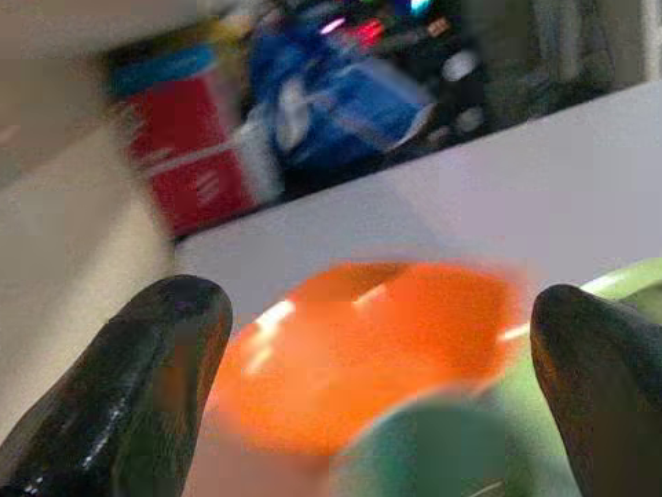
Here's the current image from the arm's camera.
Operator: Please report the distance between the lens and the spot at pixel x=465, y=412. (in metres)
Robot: 0.212 m
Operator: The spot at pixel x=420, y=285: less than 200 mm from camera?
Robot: no
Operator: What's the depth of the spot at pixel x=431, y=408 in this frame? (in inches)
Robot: 8.6 in
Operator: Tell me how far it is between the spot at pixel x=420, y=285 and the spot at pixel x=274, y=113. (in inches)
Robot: 21.6 in
